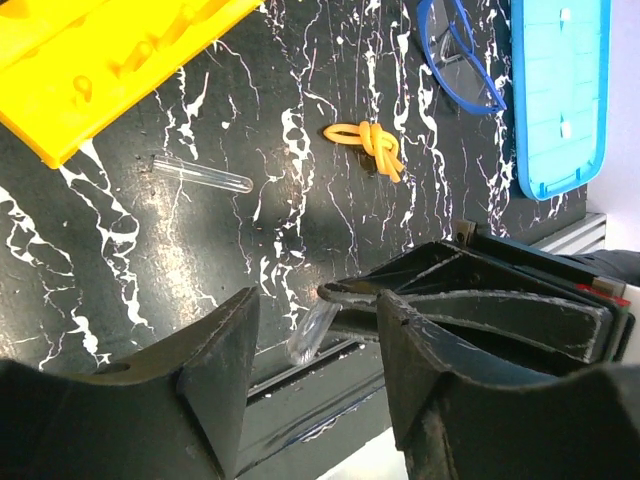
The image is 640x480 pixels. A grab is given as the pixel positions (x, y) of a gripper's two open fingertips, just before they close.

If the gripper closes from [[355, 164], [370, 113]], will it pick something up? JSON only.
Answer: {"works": true}

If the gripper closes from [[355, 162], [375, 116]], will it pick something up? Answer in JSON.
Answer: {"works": true}

